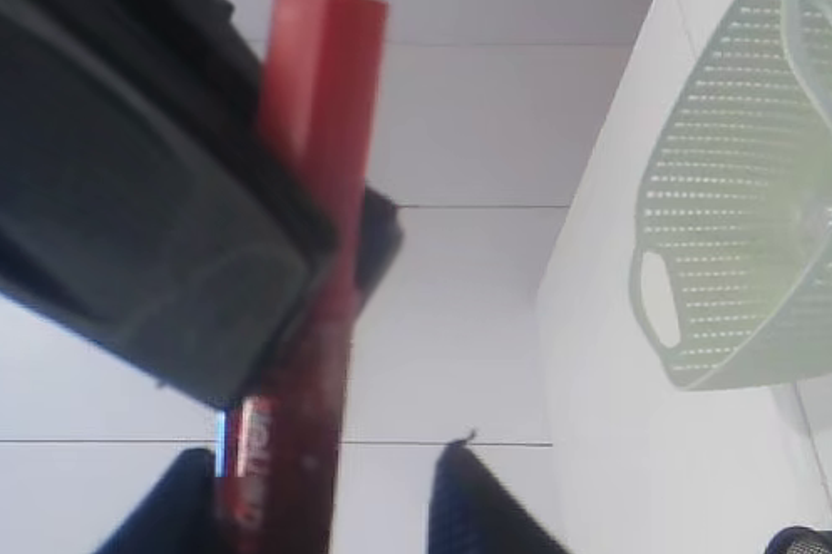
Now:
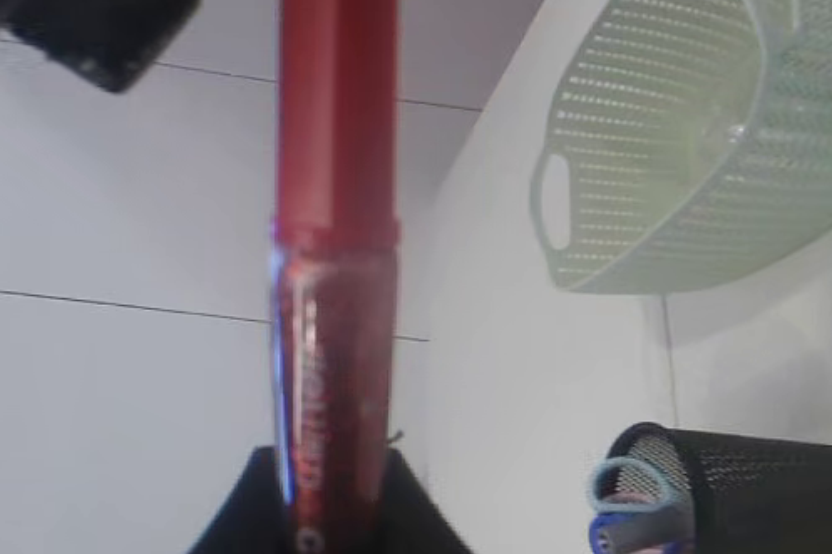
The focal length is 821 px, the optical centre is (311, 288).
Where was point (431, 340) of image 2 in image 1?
[554, 445]
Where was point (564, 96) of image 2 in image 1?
[649, 194]
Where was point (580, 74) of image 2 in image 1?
[660, 172]
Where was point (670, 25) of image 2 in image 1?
[743, 116]
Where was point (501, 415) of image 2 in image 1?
[643, 521]
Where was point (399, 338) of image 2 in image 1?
[515, 446]
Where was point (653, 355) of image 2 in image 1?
[795, 444]
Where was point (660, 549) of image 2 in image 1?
out of view
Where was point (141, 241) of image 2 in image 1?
hidden
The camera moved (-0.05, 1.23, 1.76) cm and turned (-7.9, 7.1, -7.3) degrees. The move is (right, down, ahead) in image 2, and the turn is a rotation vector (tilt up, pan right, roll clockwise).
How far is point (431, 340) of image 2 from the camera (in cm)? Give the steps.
In image 1: (554, 445)
Lens distortion: small
With the camera's turn undone = (554, 445) rotated by (7.9, -7.1, 7.3) degrees = (430, 349)
Shift in y = 349 - 340 = 9 px, too small to triangulate
Depth ≈ 112.4 cm
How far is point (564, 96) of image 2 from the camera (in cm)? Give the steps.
In image 1: (649, 194)
Lens distortion: small
With the camera's turn undone = (649, 194) rotated by (7.9, -7.1, 7.3) degrees = (557, 121)
Shift in y = 121 - 96 = 25 px
Pixels from centre = 121 - 288 = -167 px
Depth = (focal length × move down - pixels from centre × move ahead) / shift = (821 × 1.23 - (-167) × 1.76) / 25 = (1009.83 - (-293.92)) / 25 = 1303.75 / 25 = 52.1 cm
